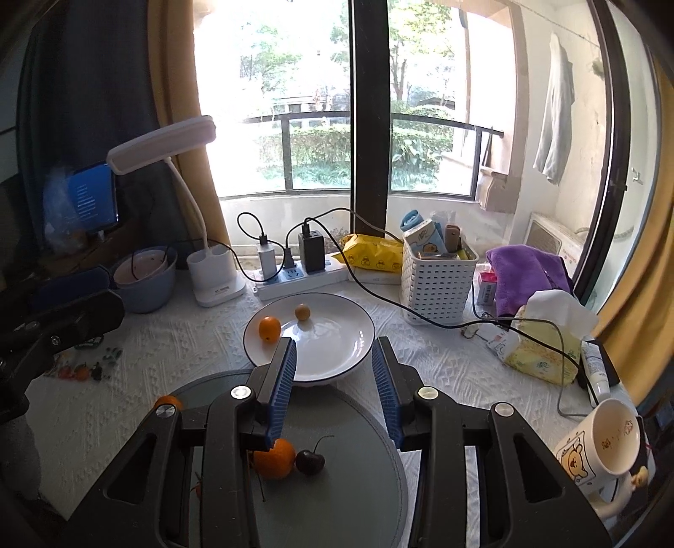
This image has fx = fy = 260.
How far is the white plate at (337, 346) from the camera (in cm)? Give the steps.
Real size ≈ 17.6 cm
Edge pixels: (243, 343), (375, 334)
Size in the image = √((375 − 243)² + (343 − 334)²) = 132 px
Depth = focal length × real size / size in the image = 260 × 17.6 / 132 = 34.7 cm
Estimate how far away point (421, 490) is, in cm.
4.4
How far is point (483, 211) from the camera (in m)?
1.789
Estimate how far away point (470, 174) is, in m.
1.788
